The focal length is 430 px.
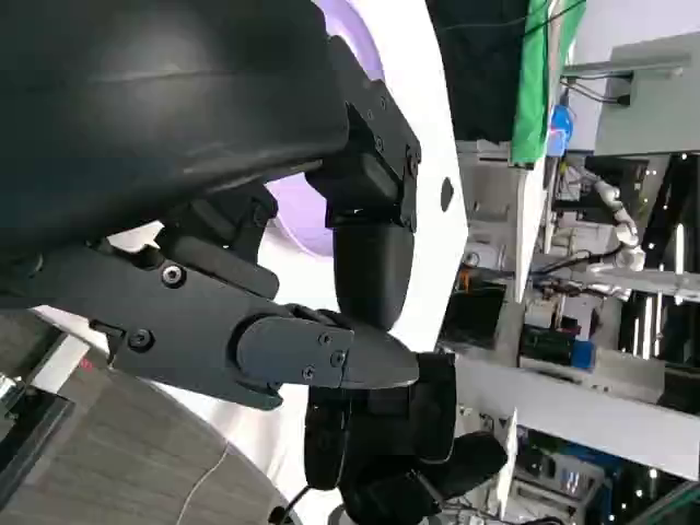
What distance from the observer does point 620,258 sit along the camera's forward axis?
8.085ft

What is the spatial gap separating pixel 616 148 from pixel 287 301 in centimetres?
135.3

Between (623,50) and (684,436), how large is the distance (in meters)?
2.522

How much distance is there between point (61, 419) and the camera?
84.5cm

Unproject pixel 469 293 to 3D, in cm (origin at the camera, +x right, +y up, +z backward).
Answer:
(83.7, -21.7, -317.1)

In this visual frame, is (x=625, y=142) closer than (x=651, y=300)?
Yes

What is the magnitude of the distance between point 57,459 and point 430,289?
86.3cm

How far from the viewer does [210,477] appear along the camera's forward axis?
133.7 centimetres

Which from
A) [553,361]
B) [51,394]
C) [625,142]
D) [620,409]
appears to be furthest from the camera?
[553,361]

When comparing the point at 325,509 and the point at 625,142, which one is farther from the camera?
the point at 625,142

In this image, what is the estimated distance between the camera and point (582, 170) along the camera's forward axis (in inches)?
110.23

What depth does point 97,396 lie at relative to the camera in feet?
3.177

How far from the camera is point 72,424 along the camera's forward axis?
92.5 cm

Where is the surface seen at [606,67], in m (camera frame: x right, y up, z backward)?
(0.828, 0.654, -1.407)

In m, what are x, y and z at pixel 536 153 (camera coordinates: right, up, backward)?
(0.434, 0.267, -1.030)

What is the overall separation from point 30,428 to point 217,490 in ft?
2.410

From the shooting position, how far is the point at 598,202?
2679 millimetres

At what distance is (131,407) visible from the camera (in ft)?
3.452

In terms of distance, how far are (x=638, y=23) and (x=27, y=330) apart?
2.589 metres

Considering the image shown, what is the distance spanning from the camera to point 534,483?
13.726 feet

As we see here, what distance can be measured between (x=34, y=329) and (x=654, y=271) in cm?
283.1

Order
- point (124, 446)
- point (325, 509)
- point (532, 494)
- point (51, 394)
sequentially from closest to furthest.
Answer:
point (325, 509) → point (51, 394) → point (124, 446) → point (532, 494)

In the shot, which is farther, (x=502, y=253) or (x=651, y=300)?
(x=651, y=300)
